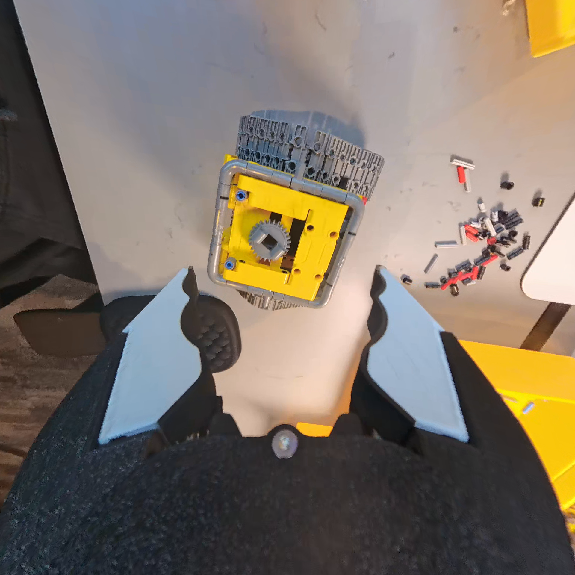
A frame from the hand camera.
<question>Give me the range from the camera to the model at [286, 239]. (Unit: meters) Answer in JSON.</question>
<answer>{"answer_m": 0.162}</answer>
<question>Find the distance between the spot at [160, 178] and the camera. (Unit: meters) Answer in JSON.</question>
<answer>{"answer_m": 0.256}</answer>
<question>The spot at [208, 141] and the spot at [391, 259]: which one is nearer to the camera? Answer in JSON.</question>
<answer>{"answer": "spot at [208, 141]"}</answer>
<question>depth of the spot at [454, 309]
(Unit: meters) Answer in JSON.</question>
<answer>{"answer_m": 0.317}</answer>
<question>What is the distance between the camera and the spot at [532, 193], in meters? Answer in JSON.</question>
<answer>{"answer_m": 0.252}</answer>
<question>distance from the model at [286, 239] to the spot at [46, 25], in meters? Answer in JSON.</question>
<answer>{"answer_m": 0.281}</answer>
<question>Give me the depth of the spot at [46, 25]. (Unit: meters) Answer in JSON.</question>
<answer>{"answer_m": 0.204}</answer>
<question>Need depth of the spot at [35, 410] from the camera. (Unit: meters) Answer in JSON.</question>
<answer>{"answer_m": 1.570}</answer>
